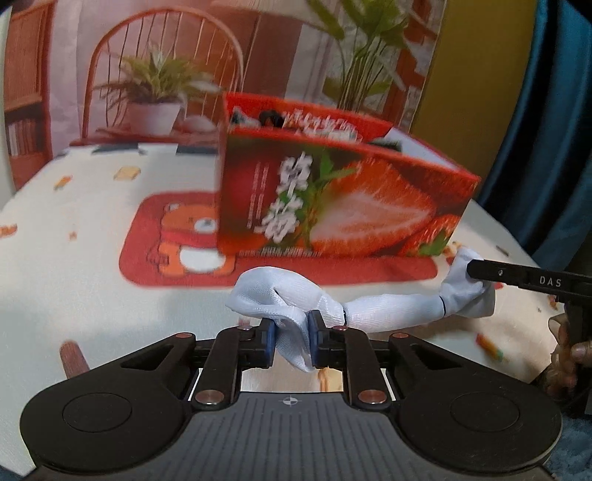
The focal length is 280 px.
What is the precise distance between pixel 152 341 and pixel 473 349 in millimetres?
294

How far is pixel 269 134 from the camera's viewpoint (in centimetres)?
19.5

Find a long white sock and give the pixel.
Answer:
(389, 310)

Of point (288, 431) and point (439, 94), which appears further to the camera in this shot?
point (439, 94)

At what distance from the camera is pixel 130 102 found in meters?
0.51

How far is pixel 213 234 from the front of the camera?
0.920 feet

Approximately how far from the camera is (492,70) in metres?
0.48

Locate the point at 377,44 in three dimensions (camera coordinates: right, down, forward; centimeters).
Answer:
(22.3, -51.2, 53.2)

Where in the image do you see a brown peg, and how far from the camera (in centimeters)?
(72, 355), 13.9 centimeters

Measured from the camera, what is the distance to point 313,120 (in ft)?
1.31

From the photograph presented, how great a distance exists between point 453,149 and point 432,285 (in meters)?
0.59

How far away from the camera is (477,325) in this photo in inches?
9.79

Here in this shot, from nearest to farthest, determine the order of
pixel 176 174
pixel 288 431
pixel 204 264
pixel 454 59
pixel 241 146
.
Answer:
pixel 288 431 < pixel 241 146 < pixel 204 264 < pixel 176 174 < pixel 454 59

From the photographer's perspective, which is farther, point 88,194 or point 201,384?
point 88,194

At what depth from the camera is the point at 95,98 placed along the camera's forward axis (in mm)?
467

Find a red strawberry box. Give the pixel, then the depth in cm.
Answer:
(333, 195), 24.0 cm

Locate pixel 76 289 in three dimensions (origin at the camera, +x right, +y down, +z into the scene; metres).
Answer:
(-0.187, 0.038, 0.183)

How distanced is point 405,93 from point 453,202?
0.53 m

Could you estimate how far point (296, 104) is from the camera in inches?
14.88

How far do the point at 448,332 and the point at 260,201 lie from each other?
0.22 meters
